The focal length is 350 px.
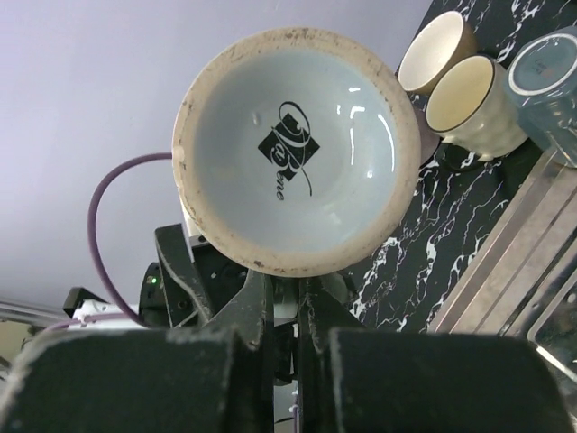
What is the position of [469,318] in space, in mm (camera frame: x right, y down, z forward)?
(188, 105, 373)

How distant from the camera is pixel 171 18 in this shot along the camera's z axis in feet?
1.953

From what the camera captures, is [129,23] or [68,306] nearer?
[68,306]

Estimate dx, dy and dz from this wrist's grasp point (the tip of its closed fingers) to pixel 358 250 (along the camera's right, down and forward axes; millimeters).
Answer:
(19, -12, -58)

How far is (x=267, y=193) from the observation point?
97 millimetres

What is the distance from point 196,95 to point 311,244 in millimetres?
47

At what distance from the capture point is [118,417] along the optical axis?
0.029 m

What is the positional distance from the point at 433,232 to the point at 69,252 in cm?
68.8

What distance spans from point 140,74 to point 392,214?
0.656m

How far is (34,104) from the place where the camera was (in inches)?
23.56

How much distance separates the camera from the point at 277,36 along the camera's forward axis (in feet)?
0.277

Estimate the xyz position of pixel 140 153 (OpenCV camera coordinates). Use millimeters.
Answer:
(-289, -127, 669)

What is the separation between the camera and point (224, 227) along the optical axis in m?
0.091

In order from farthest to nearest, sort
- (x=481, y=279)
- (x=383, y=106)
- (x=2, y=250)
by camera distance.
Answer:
(x=2, y=250)
(x=481, y=279)
(x=383, y=106)

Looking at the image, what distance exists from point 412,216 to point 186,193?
0.461 metres

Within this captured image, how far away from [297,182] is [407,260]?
0.424 m

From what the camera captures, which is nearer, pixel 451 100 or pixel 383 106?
pixel 383 106

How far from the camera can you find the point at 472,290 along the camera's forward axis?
377 millimetres

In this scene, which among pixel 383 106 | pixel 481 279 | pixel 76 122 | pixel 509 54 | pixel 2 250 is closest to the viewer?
pixel 383 106

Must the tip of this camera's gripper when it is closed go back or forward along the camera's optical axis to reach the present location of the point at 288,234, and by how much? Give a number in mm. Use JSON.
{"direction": "back", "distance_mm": 55}

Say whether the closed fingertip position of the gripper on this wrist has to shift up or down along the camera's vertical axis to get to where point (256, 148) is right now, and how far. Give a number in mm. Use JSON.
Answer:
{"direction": "up", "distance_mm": 39}

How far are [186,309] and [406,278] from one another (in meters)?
0.325

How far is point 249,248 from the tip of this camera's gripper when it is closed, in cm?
5.9

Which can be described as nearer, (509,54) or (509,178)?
(509,178)

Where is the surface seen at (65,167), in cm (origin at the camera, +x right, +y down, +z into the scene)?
(-42.1, -9.8, 64.9)

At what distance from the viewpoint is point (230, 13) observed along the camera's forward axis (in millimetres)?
613

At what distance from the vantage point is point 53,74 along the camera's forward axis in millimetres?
588
